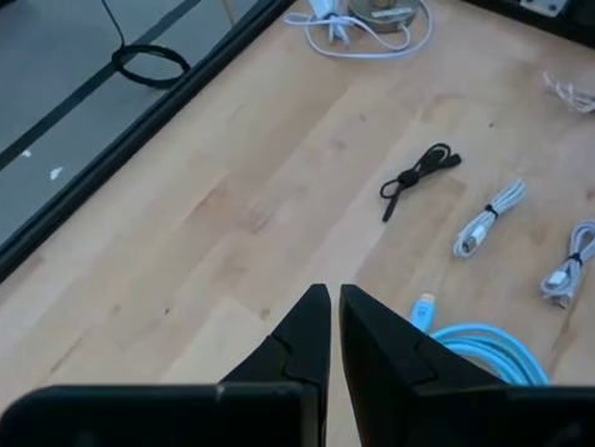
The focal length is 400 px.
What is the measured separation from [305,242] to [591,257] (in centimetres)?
29.0

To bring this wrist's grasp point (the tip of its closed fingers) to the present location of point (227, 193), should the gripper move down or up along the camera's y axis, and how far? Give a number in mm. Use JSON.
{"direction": "up", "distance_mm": 55}

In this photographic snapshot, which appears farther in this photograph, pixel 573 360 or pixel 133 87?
pixel 133 87

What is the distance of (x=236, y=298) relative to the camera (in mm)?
401

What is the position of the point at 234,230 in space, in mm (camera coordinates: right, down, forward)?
(-68, 7, 435)

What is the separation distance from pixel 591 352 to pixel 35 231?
22.21 inches

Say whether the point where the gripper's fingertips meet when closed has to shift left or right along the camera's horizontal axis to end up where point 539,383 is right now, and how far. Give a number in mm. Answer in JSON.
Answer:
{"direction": "right", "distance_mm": 200}

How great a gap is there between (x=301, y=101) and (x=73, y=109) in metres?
1.506

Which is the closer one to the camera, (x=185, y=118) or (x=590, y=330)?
(x=590, y=330)

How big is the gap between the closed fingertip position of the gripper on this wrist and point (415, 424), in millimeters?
55

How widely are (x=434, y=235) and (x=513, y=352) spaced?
0.431 ft

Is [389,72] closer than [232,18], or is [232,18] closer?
[389,72]

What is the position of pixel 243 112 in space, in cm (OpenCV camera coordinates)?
(-6.8, -14.0, 50.8)

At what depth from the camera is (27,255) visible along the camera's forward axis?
1.400ft

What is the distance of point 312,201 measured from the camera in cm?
44.7

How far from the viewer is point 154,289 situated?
408mm

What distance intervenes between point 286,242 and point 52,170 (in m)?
1.455

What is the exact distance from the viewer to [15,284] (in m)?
0.416

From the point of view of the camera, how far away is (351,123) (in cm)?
49.2

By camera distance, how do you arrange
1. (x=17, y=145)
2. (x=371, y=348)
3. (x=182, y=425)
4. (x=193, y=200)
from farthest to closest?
(x=17, y=145) → (x=193, y=200) → (x=371, y=348) → (x=182, y=425)

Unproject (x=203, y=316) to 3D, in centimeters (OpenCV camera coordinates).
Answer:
(-9.3, 9.1, 39.4)

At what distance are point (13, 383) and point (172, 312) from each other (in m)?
0.161

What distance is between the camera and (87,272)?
16.48 inches

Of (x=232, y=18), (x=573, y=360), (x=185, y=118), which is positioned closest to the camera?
(x=573, y=360)

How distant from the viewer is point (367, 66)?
0.532 metres

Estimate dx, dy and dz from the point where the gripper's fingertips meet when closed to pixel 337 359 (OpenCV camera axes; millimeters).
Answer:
(28, 106, 262)

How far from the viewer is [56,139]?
5.206 feet
